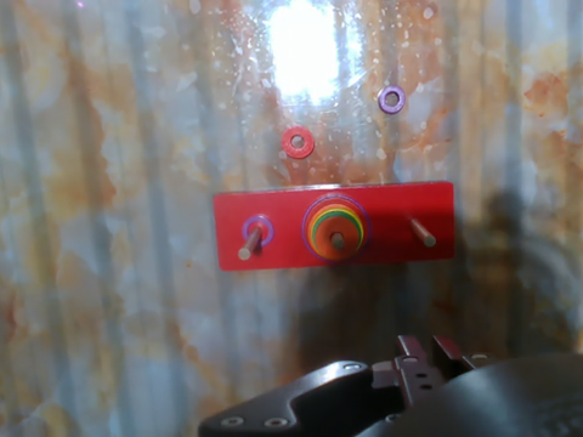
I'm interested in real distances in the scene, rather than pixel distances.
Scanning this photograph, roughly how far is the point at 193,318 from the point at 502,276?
24.5 centimetres

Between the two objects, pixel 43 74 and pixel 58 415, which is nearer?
pixel 43 74

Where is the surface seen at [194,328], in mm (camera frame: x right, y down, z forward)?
(-76, 87, 441)

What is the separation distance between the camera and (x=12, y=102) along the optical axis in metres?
0.418

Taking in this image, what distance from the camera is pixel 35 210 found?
1.415 ft

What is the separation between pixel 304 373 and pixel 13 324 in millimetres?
230

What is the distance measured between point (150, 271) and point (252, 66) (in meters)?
0.175

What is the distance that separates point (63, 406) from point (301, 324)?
20.4 cm

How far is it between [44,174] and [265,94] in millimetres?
175

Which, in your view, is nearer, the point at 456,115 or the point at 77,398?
the point at 456,115

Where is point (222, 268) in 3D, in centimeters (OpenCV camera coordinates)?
(-5.2, 3.8, 42.3)

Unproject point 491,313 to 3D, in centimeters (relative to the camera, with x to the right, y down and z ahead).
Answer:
(15.8, 7.6, 42.5)

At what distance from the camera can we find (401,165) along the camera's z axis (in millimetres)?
409

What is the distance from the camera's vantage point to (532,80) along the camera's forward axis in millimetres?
393

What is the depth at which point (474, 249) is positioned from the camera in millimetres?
418

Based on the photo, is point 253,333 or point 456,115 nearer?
point 456,115

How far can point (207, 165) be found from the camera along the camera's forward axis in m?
0.418

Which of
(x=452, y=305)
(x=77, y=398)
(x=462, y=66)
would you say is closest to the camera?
(x=462, y=66)

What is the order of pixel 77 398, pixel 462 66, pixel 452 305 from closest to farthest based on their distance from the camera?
pixel 462 66, pixel 452 305, pixel 77 398

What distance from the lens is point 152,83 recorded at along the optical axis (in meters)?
0.410

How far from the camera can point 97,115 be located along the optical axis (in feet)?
1.366

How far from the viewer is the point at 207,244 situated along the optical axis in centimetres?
42.9

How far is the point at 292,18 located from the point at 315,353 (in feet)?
0.839
